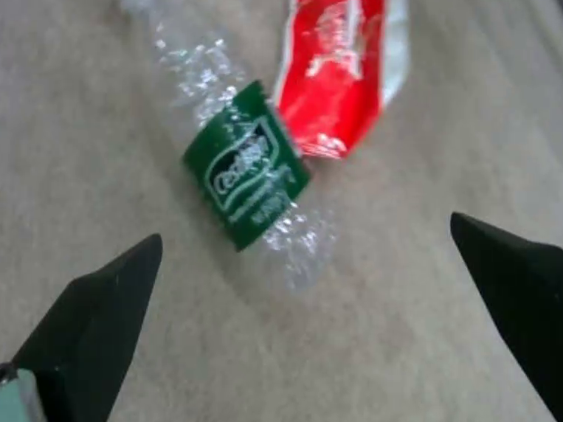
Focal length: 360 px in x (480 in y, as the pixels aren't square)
Under 710 millimetres from the camera, the point at (409, 311)? Answer yes or no. yes
Which sits closer to the camera, the floor near (35, 115) or the red snack packet near (333, 71), in this frame? floor
Quick one: depth of the point at (446, 51), in mm? 435
Camera-to-point at (151, 226) range, in mm? 210
Which is farther out, the point at (538, 212) or the point at (377, 344)? point at (538, 212)
what's the gap in depth from the point at (95, 226) to the point at (322, 29)
Measure in mm. 88
Between the floor near (35, 115) and the red snack packet near (333, 71), what's the distance, in mm? 193
How far do you reckon the point at (95, 226) is from the point at (151, 226), in mm? 29
